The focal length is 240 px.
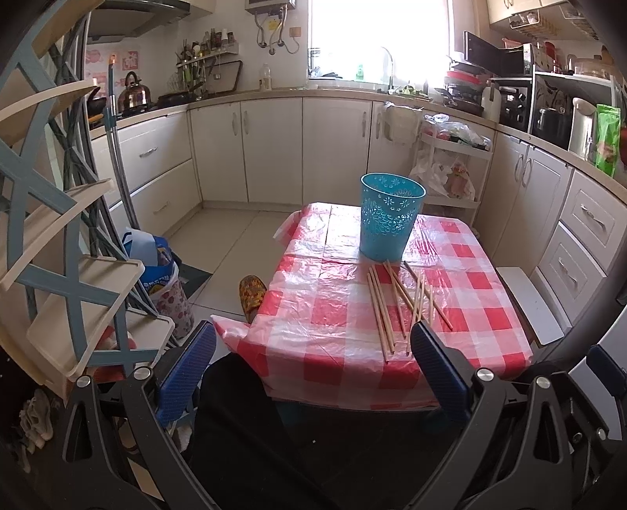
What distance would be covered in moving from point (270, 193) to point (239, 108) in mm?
578

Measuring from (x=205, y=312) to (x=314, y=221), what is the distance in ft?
2.044

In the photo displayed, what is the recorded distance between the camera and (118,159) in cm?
56.3

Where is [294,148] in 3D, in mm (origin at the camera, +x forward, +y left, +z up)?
(1285, 99, 611)

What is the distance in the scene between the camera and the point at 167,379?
6.6cm

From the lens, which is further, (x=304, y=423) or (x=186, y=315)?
(x=186, y=315)

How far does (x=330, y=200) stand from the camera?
1453 millimetres

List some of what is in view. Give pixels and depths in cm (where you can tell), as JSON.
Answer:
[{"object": "upright teal perforated basket", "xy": [389, 218], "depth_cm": 42.9}, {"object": "red-checked tablecloth", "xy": [337, 313], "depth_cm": 38.3}, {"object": "slipper", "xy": [252, 295], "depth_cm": 83.3}, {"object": "tiered shelf rack", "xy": [73, 265]}]

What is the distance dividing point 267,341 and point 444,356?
28.9cm

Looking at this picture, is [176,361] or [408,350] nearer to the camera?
[176,361]

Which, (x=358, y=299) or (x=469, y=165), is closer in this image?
(x=358, y=299)

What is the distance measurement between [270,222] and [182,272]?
2.070 ft

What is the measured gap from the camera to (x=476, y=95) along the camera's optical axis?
3.352 ft

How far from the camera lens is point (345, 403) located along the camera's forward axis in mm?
335

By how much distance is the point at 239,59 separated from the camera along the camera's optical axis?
135.4 centimetres

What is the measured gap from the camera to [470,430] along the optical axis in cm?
4.2

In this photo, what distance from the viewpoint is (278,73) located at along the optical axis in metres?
1.416

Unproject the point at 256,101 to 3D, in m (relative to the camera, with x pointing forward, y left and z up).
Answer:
(1.135, 0.309, 0.866)
